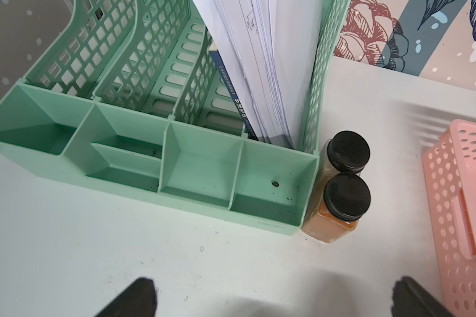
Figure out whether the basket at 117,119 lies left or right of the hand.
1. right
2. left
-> 2
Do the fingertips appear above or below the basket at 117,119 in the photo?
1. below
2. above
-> 1
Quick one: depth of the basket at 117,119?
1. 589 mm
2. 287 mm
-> 2
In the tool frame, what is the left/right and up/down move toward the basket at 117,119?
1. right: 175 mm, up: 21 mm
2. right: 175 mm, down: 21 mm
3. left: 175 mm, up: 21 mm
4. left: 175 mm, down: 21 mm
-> 4
